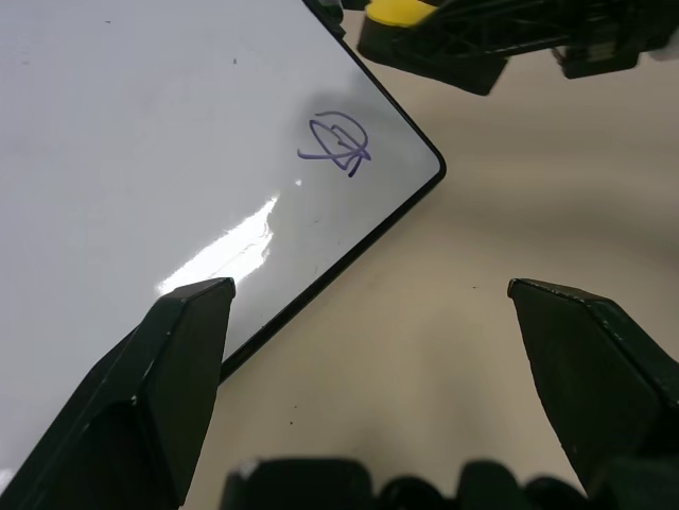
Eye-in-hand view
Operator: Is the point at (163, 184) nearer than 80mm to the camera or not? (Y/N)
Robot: N.
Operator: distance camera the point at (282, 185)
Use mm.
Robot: 200mm.
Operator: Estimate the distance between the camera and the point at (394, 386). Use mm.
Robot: 165mm.
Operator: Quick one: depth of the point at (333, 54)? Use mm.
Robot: 259mm.
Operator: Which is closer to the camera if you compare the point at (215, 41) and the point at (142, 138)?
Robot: The point at (142, 138).
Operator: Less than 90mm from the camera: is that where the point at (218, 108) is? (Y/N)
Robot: N.
